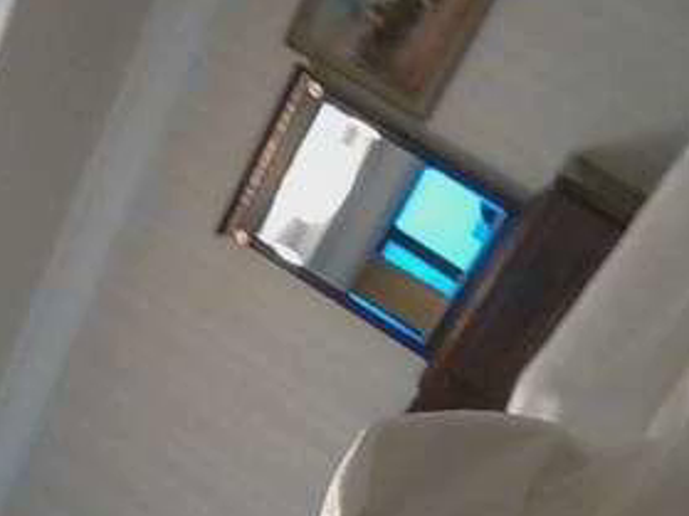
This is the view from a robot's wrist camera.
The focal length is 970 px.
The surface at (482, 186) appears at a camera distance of three hundred fifty-one centimetres.
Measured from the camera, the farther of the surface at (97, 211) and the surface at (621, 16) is the surface at (97, 211).
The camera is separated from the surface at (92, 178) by three hundred ninety-seven centimetres.
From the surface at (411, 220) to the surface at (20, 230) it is one hundred fifty centimetres.
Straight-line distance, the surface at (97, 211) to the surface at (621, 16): two hundred sixteen centimetres.
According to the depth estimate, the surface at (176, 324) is four hundred four centimetres from the camera.
